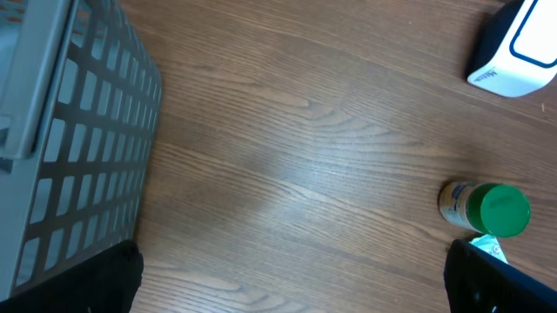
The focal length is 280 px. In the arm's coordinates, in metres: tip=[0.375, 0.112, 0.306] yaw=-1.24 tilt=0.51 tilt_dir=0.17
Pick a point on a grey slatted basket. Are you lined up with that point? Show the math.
Grey slatted basket: pixel (82, 81)
Spot straight below the gripper: (259, 191)
Gap right in the image ~ -0.115 m
Gap up in the image ~ 0.082 m
Image right, in the arm's axes = (cos(yaw), sin(yaw)) = (cos(-1.24), sin(-1.24)) = (0.325, -0.946)
Image up, in the arm's axes = (-sin(yaw), cos(yaw)) = (0.946, 0.325)
Move = gap right * image right + gap up * image up = -0.115 * (0.325, -0.946) + 0.082 * (0.946, 0.325) = (0.040, 0.135) m
Goal = tip + move = (0.375, 0.112) + (0.040, 0.135) = (0.415, 0.247) m
Length of the move = sqrt(0.040**2 + 0.135**2) = 0.141 m
Lined up (within 0.02 m)? 0.141 >= 0.02, so no
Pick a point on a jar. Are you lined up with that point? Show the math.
Jar: pixel (486, 207)
Spot straight below the gripper: (259, 191)
Gap right in the image ~ 0.275 m
Gap up in the image ~ -0.013 m
Image right, in the arm's axes = (cos(yaw), sin(yaw)) = (cos(-1.24), sin(-1.24)) = (0.325, -0.946)
Image up, in the arm's axes = (-sin(yaw), cos(yaw)) = (0.946, 0.325)
Move = gap right * image right + gap up * image up = 0.275 * (0.325, -0.946) + (-0.013) * (0.946, 0.325) = (0.077, -0.264) m
Goal = tip + move = (0.375, 0.112) + (0.077, -0.264) = (0.452, -0.152) m
Length of the move = sqrt(0.077**2 + (-0.264)**2) = 0.275 m
Lined up (within 0.02 m)? 0.275 >= 0.02, so no
